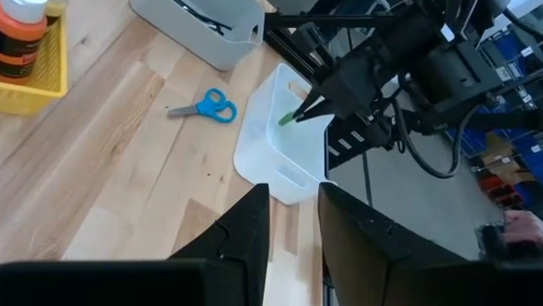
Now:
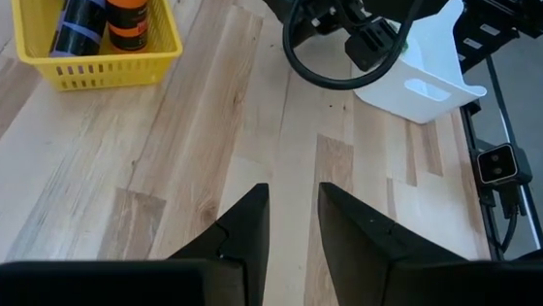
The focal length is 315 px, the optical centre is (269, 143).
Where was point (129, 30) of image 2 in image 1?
[11, 58]
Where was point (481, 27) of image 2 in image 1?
[351, 133]
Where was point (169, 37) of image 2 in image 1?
[56, 76]
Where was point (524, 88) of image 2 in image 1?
[386, 187]
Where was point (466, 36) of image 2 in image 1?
[341, 137]
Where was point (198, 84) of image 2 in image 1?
[77, 126]
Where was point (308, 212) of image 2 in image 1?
hidden
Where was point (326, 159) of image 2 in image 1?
[192, 224]
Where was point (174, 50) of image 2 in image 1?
[57, 90]
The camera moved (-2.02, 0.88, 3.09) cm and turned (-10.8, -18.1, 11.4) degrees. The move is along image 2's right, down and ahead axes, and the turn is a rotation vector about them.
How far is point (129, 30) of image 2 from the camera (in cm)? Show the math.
Match in image 1: (11, 58)
Lens distortion: small
Without the rotation = (11, 58) rotated by (10.8, 18.1, -11.4) degrees = (124, 51)
Shift in y = 51 - 30 = 21 px
Pixels from centre = 51 - 143 = -92 px
Depth = (focal length · move down - pixels from centre · move ahead) / shift = (315 · 0.88 - (-92) · 3.09) / 21 = (277.2 - (-284.28)) / 21 = 561.48 / 21 = 26.7 cm
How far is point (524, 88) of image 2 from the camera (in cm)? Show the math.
Match in image 1: (386, 187)
Lens distortion: small
Without the rotation = (386, 187) rotated by (10.8, 18.1, -11.4) degrees = (520, 90)
Shift in x = 520 - 524 = -4 px, too small to triangulate
Estimated depth ≈ 240.1 cm
